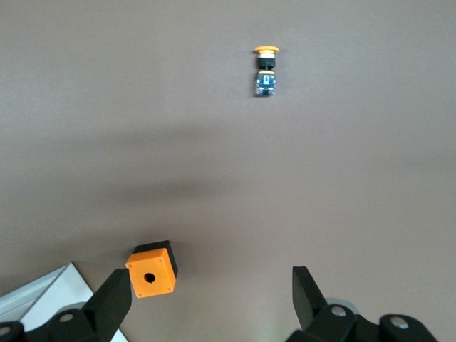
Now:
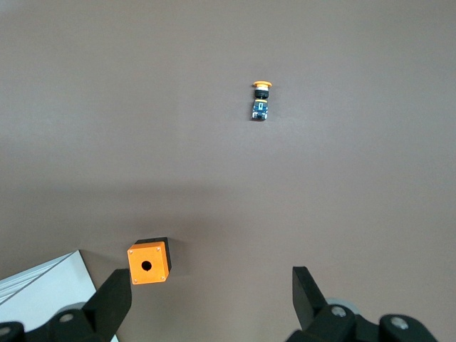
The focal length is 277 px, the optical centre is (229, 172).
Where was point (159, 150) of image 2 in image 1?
[147, 143]
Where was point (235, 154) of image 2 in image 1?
[238, 141]
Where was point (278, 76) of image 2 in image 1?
[286, 36]
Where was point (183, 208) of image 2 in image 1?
[183, 207]
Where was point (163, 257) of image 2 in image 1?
[167, 267]
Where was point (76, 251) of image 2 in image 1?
[70, 265]
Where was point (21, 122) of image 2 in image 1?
out of view
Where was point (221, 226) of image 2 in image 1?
[229, 223]
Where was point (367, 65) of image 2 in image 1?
[400, 10]
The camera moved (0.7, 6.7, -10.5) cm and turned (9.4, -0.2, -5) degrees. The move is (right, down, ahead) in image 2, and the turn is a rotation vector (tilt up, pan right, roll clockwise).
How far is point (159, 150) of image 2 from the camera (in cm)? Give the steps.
In image 1: (147, 143)
Lens distortion: small
Without the rotation = (147, 143) rotated by (-9.4, 0.2, 5) degrees = (149, 182)
Shift in y = 182 - 150 = 32 px
Pixels from centre = 182 - 172 = 10 px
Depth = (focal length · move down - pixels from centre · move ahead) / shift = (277 · 6.7 - 10 · (-10.5)) / 32 = (1855.9 - (-105)) / 32 = 1960.9 / 32 = 61.3 cm
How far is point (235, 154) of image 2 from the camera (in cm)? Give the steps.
In image 1: (238, 141)
Lens distortion: small
Without the rotation = (238, 141) rotated by (-9.4, 0.2, 5) degrees = (240, 187)
Shift in y = 187 - 154 = 33 px
Pixels from centre = 187 - 172 = 15 px
Depth = (focal length · move down - pixels from centre · move ahead) / shift = (277 · 6.7 - 15 · (-10.5)) / 33 = (1855.9 - (-157.5)) / 33 = 2013.4 / 33 = 61.0 cm
